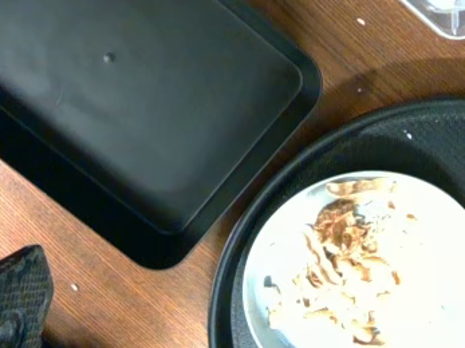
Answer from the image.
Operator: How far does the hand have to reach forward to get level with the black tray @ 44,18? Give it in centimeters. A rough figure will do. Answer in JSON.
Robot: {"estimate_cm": 25}
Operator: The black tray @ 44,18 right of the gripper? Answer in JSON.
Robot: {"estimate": false}
